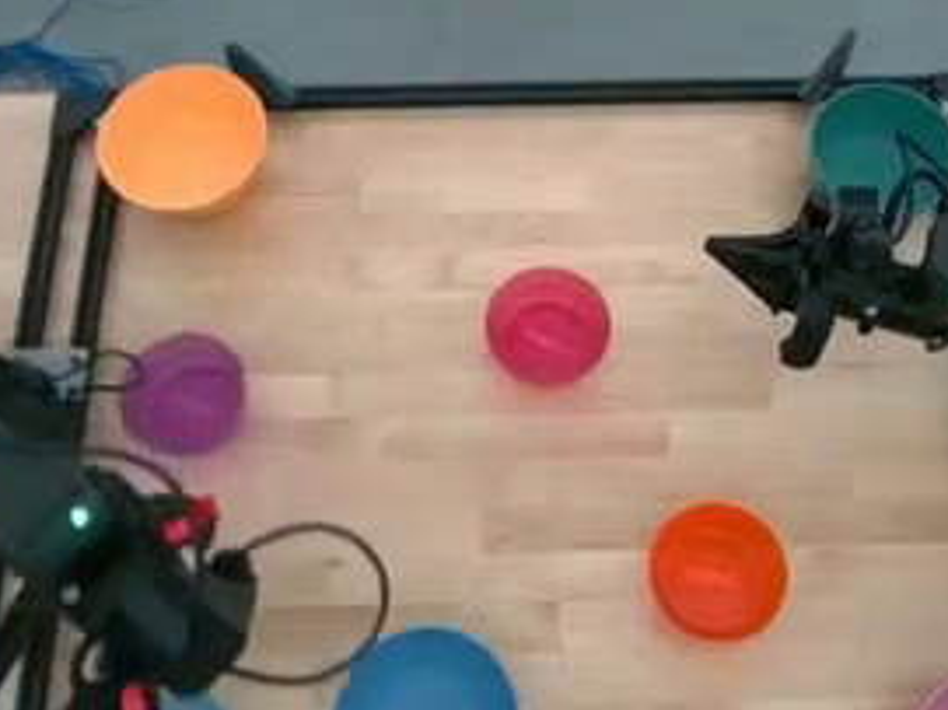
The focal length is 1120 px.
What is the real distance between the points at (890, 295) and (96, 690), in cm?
65.7
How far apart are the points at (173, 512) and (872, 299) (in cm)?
57.2
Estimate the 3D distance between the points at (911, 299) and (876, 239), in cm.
7.8
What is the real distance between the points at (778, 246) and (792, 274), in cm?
4.4
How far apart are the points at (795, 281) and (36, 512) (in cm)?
56.9
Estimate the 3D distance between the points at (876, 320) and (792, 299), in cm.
7.1
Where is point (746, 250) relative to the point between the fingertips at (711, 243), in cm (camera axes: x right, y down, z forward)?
2.5, 0.6, -1.8
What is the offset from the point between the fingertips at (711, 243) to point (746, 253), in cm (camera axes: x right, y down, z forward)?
2.6, 0.9, -1.7
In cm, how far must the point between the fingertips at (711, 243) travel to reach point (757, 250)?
3.9
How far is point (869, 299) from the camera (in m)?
0.888
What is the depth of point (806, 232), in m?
0.922
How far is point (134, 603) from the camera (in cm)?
69.0
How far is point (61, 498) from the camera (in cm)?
66.4
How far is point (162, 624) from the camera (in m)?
0.681
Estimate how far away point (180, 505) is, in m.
0.861
